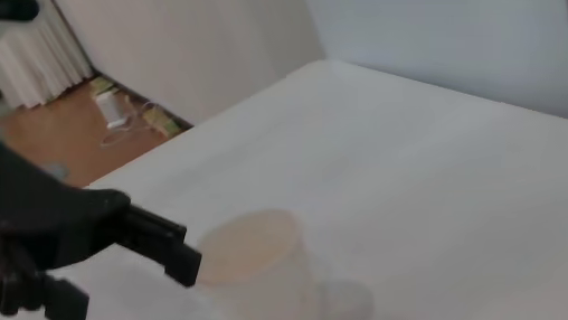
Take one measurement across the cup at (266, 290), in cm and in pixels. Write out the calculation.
True size: about 5.8 cm
Endpoints: (215, 304), (313, 278)
Apparent size = sqrt((313 - 215)^2 + (304 - 278)^2) = 101 px
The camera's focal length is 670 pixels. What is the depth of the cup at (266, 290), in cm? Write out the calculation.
Distance from the camera = focal length * true size / apparent size = 670 * 5.8 / 101 = 38.5 cm
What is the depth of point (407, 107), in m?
0.66
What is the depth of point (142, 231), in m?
0.36
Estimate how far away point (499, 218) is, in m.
0.47
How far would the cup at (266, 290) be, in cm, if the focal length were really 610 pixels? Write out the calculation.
Distance from the camera = focal length * true size / apparent size = 610 * 5.8 / 101 = 35.0 cm
